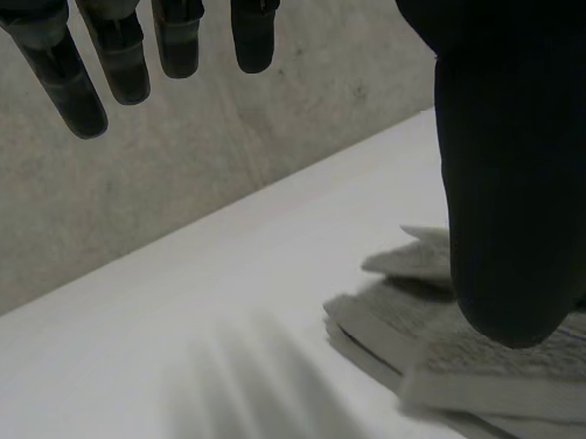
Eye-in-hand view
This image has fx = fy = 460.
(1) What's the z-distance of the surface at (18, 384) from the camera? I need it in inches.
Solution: 16.3
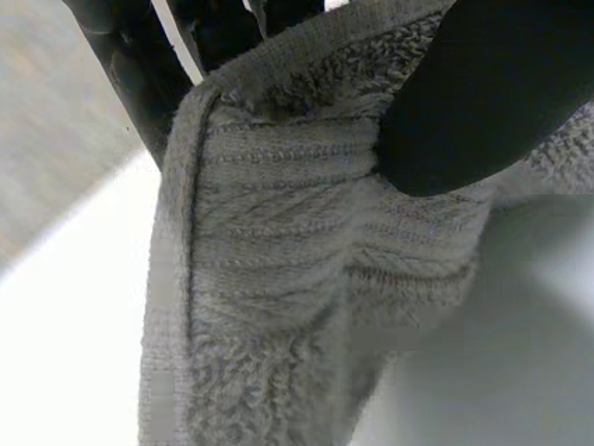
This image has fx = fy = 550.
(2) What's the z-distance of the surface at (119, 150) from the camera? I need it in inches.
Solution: 26.3
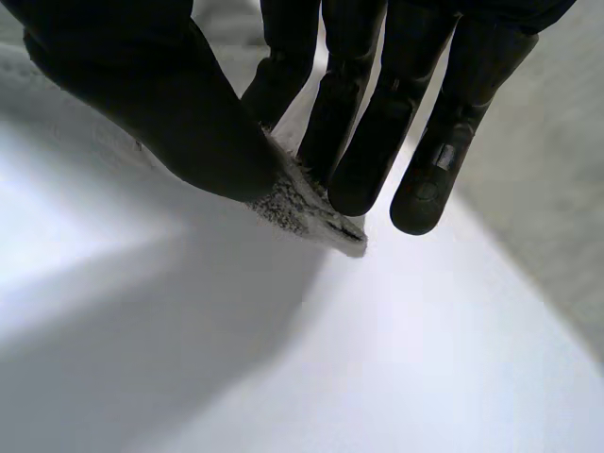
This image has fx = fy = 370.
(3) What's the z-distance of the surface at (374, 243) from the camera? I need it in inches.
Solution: 17.4
